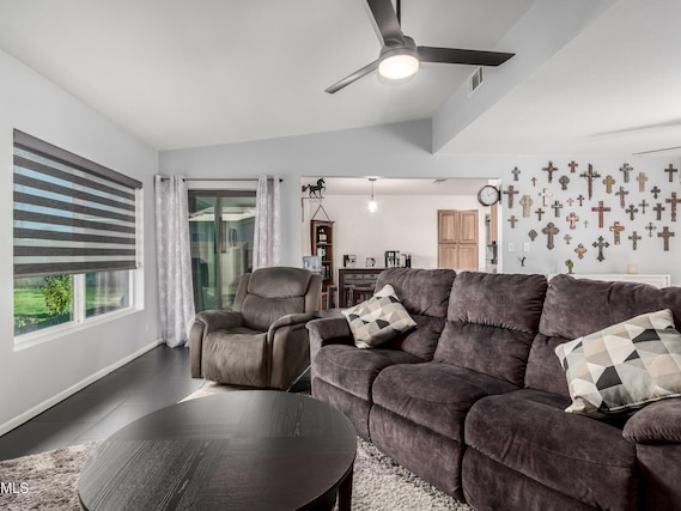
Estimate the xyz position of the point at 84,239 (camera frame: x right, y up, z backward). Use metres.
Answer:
(-2.27, 0.14, -3.39)

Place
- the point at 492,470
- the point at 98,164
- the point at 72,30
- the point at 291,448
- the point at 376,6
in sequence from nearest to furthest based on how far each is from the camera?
1. the point at 291,448
2. the point at 492,470
3. the point at 376,6
4. the point at 72,30
5. the point at 98,164

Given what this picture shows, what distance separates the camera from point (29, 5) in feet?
6.68

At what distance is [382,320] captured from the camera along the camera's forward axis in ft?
8.95

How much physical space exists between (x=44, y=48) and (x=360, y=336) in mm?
2796

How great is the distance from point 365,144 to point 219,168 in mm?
1877

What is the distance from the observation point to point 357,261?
8.63 metres

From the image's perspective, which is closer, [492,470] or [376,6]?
[492,470]

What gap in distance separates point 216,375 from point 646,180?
18.4 ft

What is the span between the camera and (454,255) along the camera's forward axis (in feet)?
28.5

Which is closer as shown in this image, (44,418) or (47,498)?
(47,498)

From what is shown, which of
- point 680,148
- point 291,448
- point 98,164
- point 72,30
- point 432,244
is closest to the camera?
point 291,448

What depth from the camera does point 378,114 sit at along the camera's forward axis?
460 centimetres

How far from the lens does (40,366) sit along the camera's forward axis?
2.75 m

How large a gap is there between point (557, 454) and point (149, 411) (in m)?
2.56

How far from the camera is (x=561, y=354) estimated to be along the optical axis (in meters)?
1.86

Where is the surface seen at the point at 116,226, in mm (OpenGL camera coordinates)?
(-2334, 299, -3997)

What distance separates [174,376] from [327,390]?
5.75 feet

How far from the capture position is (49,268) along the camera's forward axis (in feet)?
9.52

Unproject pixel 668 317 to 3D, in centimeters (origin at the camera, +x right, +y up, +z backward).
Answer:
(134, -26, -165)

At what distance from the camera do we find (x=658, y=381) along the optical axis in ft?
4.80

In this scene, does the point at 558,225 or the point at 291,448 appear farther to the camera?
the point at 558,225

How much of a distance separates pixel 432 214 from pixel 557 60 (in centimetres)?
616
